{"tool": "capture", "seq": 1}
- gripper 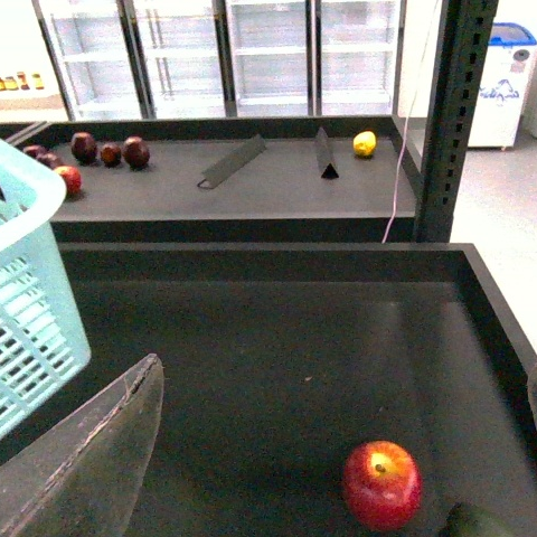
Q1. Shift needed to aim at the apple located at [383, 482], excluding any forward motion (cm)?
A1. 6.5 cm to the right / 32.8 cm down

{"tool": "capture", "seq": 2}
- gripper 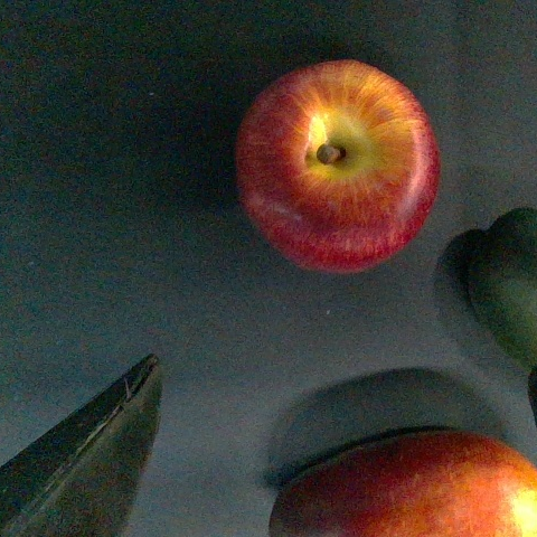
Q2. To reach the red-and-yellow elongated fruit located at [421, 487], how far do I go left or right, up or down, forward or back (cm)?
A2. 3.6 cm to the right / 9.1 cm down / 3.3 cm forward

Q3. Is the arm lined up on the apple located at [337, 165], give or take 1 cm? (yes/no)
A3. No

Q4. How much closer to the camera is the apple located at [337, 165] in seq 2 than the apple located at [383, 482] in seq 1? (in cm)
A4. 28.2 cm

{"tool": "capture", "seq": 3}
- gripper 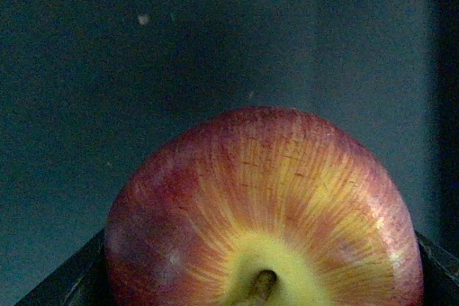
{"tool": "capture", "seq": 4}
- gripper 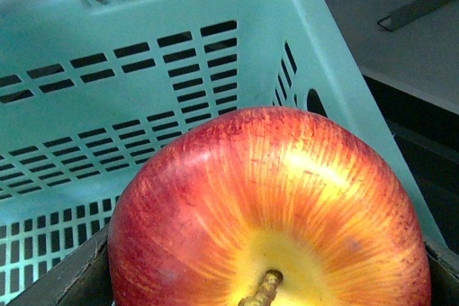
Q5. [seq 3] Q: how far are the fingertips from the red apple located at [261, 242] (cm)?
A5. Around 3.2 cm

